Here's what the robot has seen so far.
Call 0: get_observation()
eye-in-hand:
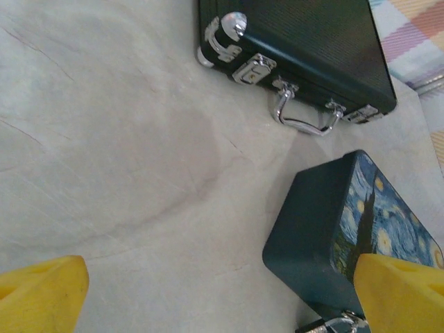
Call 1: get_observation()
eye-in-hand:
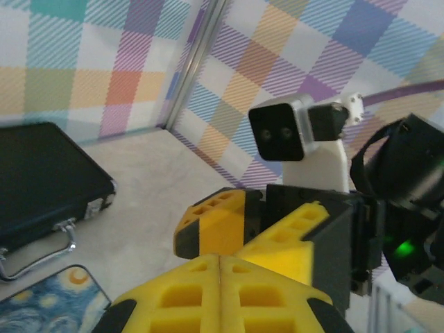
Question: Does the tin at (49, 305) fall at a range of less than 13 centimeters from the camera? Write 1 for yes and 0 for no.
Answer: 0

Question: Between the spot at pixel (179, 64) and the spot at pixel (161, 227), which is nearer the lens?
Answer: The spot at pixel (161, 227) is closer to the camera.

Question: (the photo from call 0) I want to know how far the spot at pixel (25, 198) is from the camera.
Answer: Approximately 16.2 centimeters.

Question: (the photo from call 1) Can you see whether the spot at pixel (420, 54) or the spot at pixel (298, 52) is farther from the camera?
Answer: The spot at pixel (298, 52) is the farther one.

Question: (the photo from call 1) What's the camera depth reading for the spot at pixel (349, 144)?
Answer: Around 64.6 centimeters.

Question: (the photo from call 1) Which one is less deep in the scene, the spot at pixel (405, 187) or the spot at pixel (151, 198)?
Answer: Should be the spot at pixel (405, 187).

